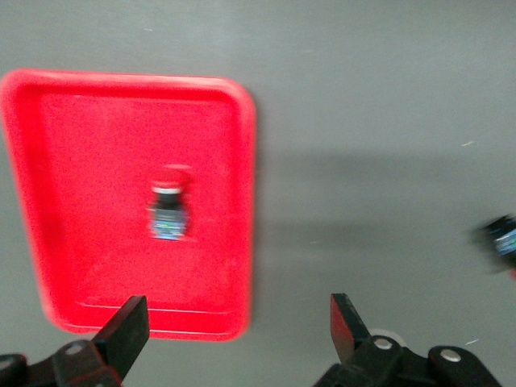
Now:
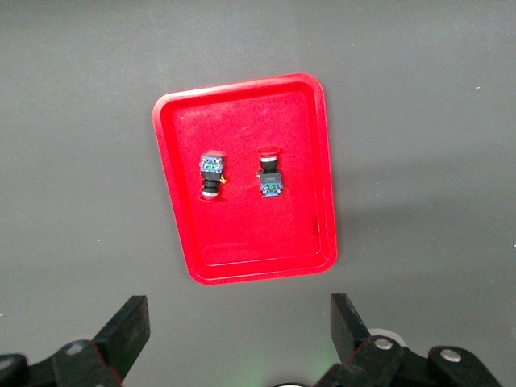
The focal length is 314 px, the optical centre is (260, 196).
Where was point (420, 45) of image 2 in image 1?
[401, 71]
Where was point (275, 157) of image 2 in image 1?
[177, 189]
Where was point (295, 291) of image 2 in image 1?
[191, 355]
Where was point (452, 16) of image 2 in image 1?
[451, 40]
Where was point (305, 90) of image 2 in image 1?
[230, 104]
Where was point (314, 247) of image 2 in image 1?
[221, 308]
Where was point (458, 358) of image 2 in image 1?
on the gripper
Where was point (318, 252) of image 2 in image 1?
[224, 315]
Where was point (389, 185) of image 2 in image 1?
[328, 248]
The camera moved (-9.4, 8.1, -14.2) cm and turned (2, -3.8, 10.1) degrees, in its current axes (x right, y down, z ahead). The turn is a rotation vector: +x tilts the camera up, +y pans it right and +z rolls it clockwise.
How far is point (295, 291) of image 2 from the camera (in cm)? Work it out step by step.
In image 1: (191, 355)
Lens distortion: small
With the camera's turn undone = (191, 355) rotated by (-2, 3.8, -10.1) degrees = (241, 375)
Disparity in y = 375 - 291 = 84 px
Pixels from centre = 375 - 196 = 179 px
Depth = (focal length * move down - pixels from centre * move ahead) / disparity = (314 * 8.1 - 179 * (-14.2)) / 84 = (2543.4 - (-2541.8)) / 84 = 5085.2 / 84 = 60.5 cm
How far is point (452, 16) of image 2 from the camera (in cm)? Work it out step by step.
In image 1: (451, 40)
Lens distortion: small
With the camera's turn undone = (451, 40) rotated by (-2, 3.8, -10.1) degrees = (446, 14)
Disparity in x = 446 - 452 = -6 px, too small to triangulate
Estimated depth: about 45.6 cm
